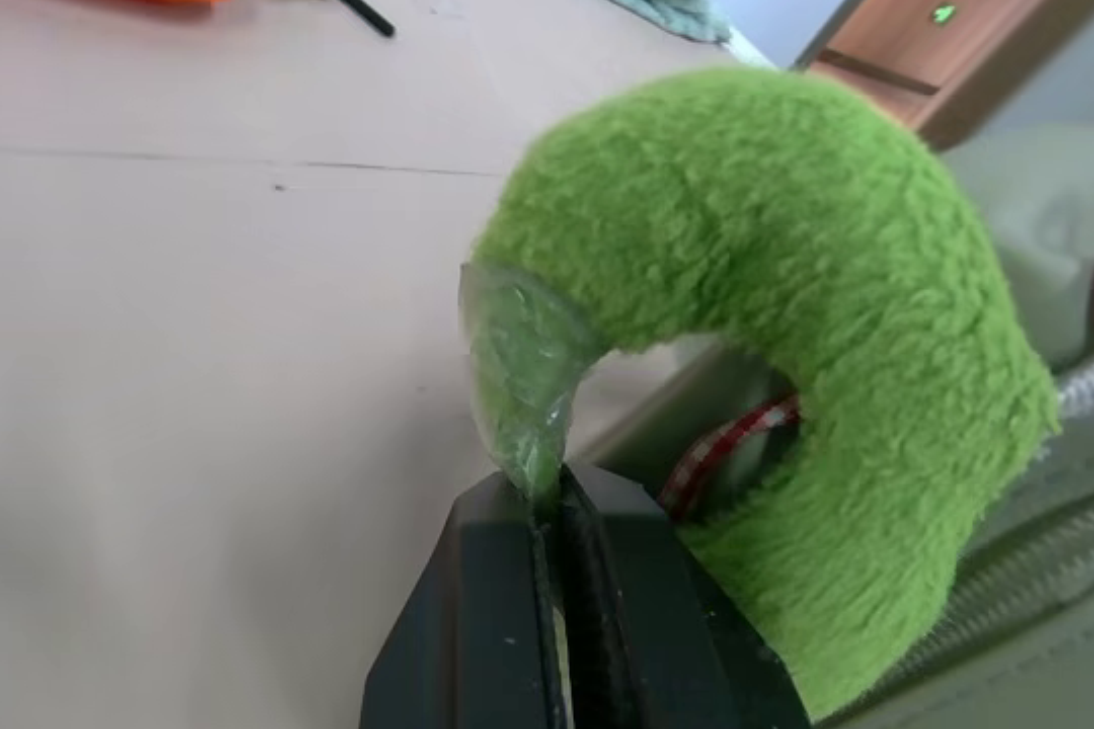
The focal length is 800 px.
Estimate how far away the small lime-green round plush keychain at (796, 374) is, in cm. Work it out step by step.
Physical size ≈ 5.8 cm
Edges: (522, 160), (979, 517)
Size in the image = √((979 - 522)² + (517 - 160)²) = 580 px
Distance from the camera = focal length · physical size / size in the image = 800 · 5.8 / 580 = 8.0 cm
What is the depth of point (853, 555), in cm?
8.0
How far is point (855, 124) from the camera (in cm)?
7.3
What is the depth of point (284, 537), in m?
0.177
